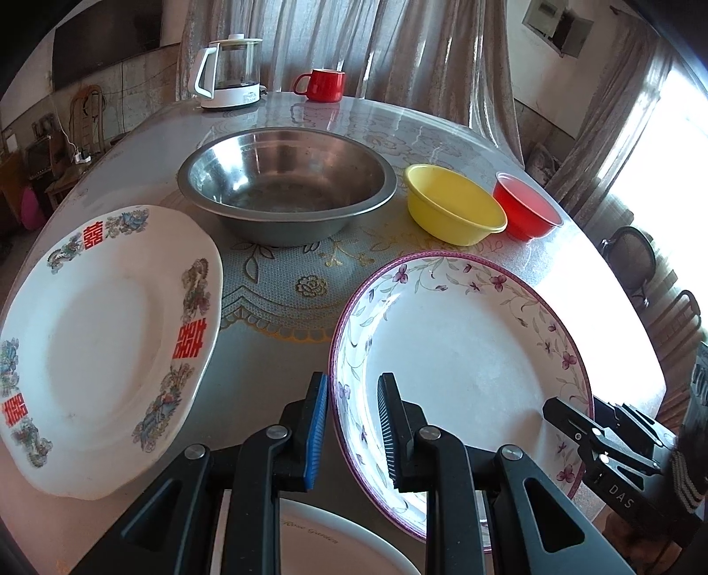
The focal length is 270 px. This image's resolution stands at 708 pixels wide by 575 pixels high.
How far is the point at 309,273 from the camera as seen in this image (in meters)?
0.20

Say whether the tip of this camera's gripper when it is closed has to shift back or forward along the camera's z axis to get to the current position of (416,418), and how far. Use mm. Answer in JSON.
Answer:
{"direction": "back", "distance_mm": 44}

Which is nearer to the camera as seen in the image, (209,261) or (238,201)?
(209,261)

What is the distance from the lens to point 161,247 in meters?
0.15

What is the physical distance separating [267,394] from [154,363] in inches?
2.78

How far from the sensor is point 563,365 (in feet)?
0.54

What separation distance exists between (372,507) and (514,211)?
33.4cm

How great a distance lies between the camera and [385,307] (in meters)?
0.17

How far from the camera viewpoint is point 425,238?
0.821ft

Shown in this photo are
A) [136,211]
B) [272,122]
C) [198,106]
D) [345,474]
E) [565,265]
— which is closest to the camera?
[345,474]

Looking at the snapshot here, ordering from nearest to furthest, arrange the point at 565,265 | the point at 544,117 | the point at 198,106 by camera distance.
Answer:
the point at 565,265 < the point at 198,106 < the point at 544,117

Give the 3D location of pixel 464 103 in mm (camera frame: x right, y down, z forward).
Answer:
(715, -1300, 1245)

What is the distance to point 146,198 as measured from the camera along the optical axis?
0.21 meters

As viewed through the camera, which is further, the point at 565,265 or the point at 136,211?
the point at 565,265

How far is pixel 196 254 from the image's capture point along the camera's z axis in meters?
0.14

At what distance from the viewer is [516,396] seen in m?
0.16

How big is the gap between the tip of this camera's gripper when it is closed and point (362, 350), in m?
0.02

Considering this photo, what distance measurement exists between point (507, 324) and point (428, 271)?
79mm

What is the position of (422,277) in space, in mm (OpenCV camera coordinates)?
(51, -22, 189)

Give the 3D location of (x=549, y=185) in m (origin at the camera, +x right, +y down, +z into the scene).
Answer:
(1.775, -1.104, 1.764)

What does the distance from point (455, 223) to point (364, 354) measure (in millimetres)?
147

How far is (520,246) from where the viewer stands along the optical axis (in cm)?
29.6

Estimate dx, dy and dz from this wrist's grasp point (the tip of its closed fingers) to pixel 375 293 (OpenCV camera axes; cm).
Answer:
(1.5, -4.4, 3.4)

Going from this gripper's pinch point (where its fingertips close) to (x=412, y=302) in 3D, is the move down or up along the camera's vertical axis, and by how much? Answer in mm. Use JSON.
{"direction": "up", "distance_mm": 39}

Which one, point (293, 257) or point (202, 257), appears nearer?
point (202, 257)

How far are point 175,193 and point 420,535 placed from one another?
0.33 m

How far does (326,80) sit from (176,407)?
27.29 inches
